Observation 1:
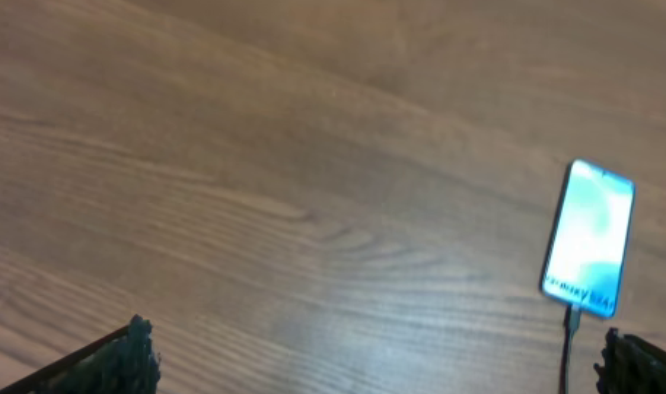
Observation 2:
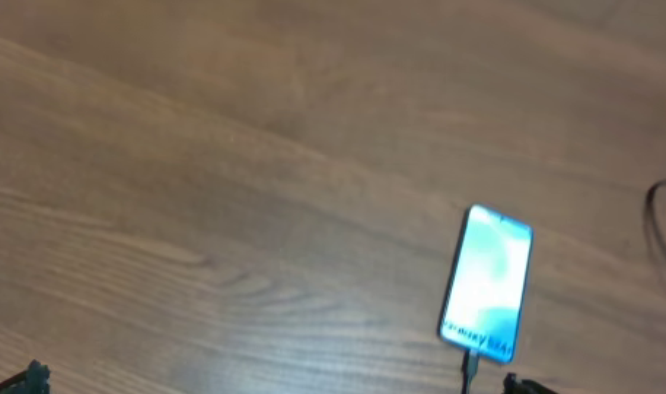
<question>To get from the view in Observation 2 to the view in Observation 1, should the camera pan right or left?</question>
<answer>Left</answer>
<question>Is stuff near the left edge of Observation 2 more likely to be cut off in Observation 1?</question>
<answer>No</answer>
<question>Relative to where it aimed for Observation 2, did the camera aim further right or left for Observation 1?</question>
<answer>Left</answer>
